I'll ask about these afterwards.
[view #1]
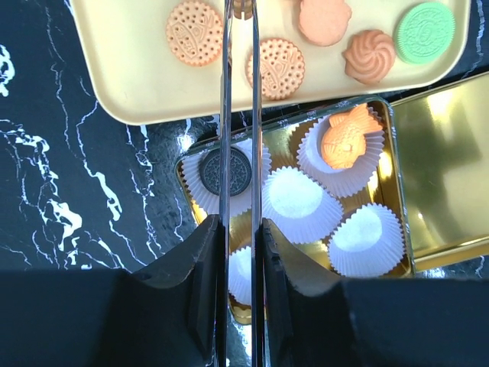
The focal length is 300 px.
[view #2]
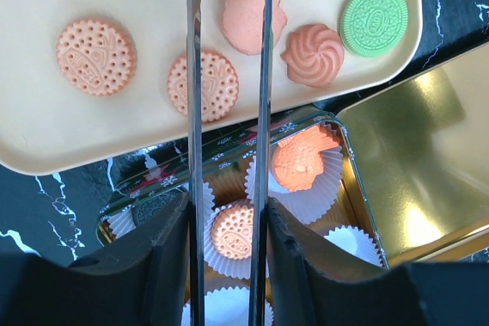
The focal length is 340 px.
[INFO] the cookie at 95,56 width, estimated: 1.9 in
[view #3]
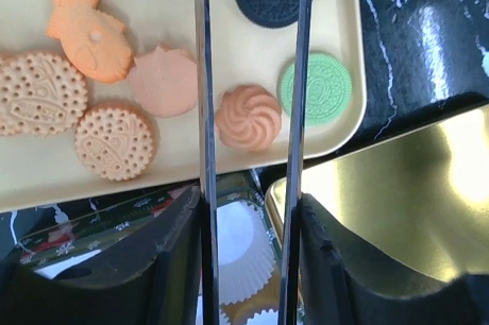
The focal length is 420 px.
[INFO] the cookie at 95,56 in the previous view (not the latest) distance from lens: 8.3 in
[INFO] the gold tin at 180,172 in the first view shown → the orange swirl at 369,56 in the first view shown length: 7.1 in
